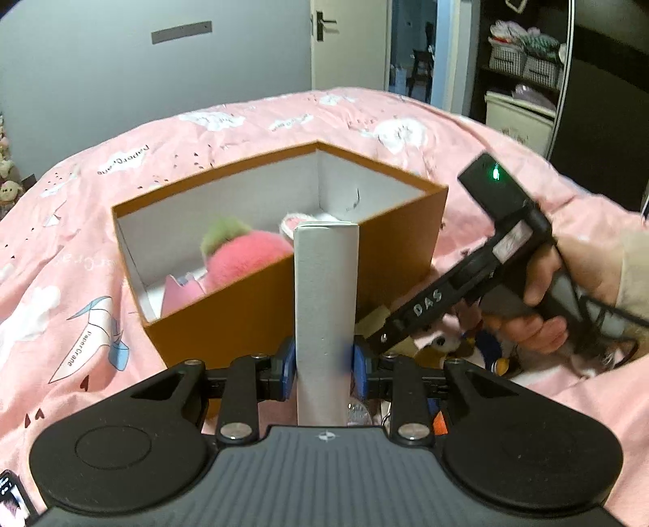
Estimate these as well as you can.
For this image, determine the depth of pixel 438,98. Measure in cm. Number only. 302.1
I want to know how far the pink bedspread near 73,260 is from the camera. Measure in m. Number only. 0.301
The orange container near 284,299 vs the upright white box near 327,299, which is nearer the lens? upright white box
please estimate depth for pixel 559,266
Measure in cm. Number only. 18.4
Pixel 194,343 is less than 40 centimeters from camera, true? Yep
